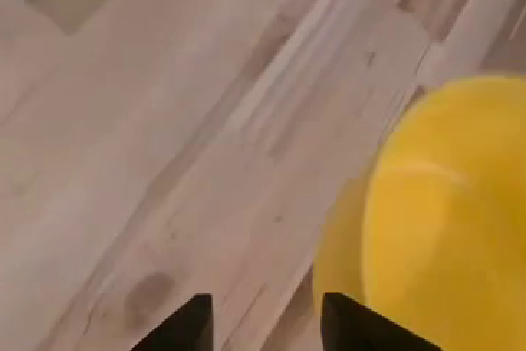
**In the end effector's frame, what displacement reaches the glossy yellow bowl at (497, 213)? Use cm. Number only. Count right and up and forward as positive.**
(9.0, 0.1, 7.1)

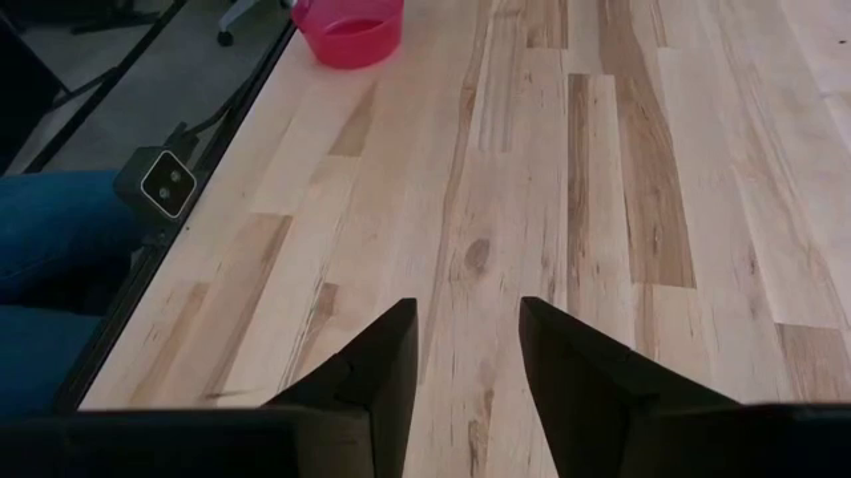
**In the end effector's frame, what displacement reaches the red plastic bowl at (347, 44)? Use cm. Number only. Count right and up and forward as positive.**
(-10.0, 9.1, 38.9)

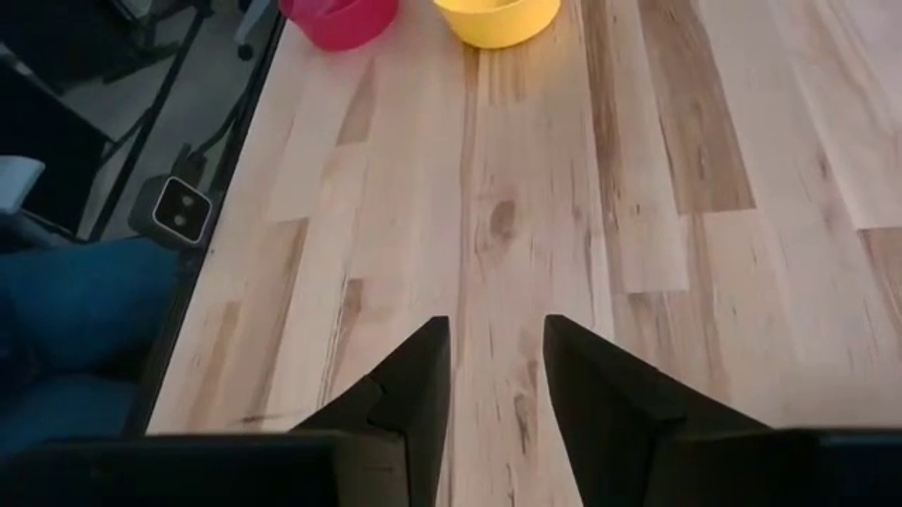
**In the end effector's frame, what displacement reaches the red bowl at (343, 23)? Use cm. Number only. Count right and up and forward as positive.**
(-12.3, 11.2, 38.6)

